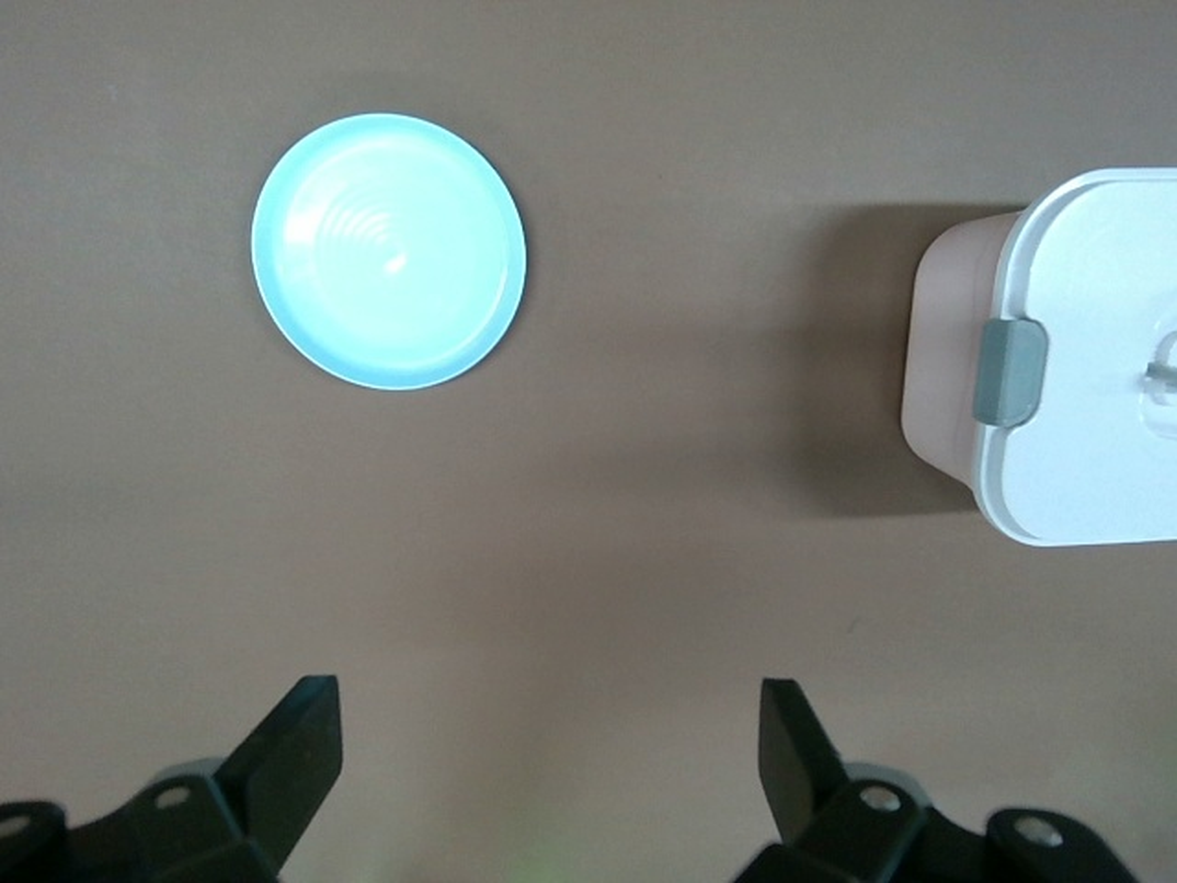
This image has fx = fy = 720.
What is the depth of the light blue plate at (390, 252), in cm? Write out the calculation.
True size ~ 18.6 cm
Edge pixels: (388, 114), (388, 389)
Apparent size = 389 - 114 = 275 px
Depth = focal length * true size / apparent size = 720 * 18.6 / 275 = 48.7 cm
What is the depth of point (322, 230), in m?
0.495
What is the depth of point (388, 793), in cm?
61.7
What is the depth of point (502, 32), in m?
0.485
